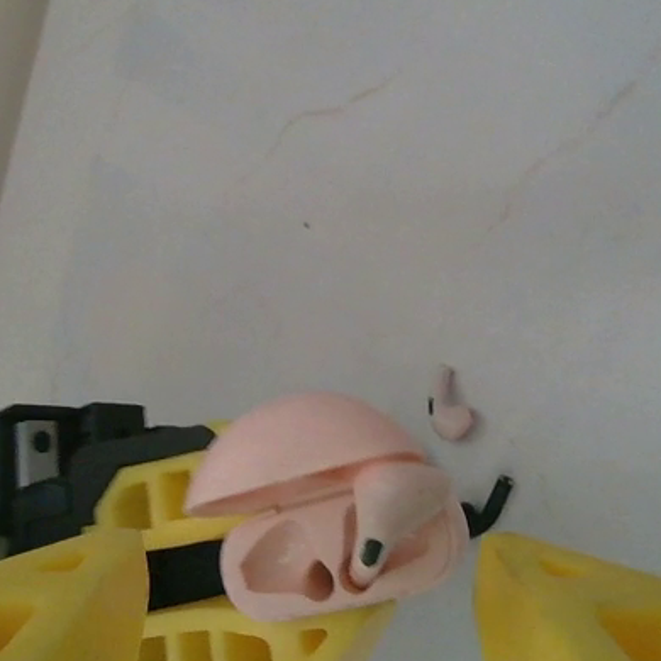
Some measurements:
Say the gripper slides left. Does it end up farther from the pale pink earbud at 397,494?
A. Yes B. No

A.

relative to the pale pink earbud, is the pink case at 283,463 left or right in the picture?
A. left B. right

A.

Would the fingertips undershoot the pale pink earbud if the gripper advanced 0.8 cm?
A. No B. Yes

B.

